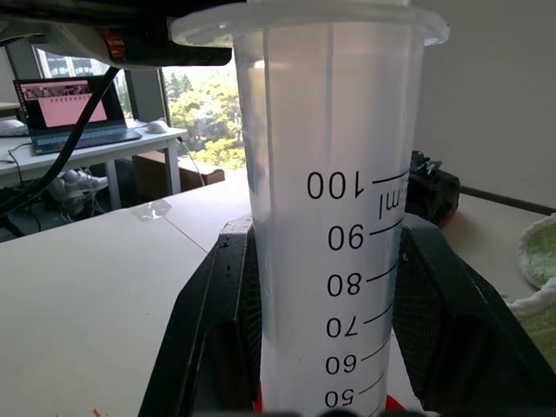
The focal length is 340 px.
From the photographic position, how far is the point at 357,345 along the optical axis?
0.079 m

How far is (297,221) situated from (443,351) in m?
0.036

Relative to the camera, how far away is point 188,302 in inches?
2.54

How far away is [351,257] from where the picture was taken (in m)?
0.070

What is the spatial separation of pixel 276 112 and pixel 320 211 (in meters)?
0.020

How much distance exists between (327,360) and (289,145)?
0.168 feet

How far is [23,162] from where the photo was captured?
92.8 centimetres

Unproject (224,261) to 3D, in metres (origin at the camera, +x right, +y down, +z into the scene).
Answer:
(-0.010, 0.011, 0.074)

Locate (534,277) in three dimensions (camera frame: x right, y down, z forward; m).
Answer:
(0.246, 0.066, 0.322)

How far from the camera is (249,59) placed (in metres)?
0.064

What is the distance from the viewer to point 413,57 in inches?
2.51

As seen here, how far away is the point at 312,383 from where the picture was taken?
3.31 inches

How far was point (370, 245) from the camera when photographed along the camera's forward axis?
0.070 m

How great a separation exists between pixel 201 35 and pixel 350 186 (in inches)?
1.56
